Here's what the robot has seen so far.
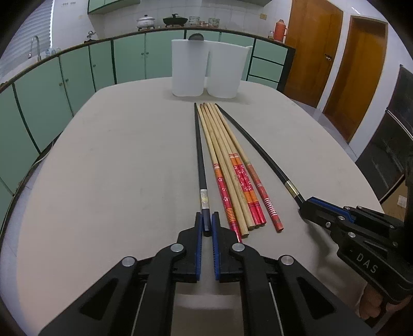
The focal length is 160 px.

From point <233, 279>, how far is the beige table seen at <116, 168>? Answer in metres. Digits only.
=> 0.156
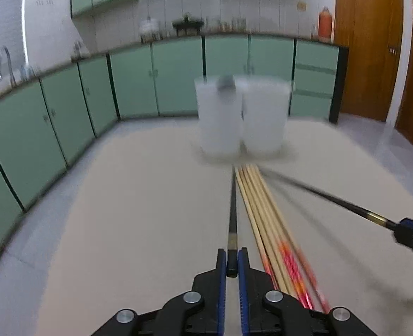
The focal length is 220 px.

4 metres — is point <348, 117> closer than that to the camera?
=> Yes.
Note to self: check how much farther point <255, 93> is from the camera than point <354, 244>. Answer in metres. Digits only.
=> 0.116
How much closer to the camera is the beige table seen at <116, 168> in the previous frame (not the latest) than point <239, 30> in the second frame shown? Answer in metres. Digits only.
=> 1.400
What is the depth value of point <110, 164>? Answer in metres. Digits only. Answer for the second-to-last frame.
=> 0.157
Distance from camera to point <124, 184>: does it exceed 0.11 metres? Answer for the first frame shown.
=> Yes.
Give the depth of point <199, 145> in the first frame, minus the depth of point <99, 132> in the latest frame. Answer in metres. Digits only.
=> -1.629
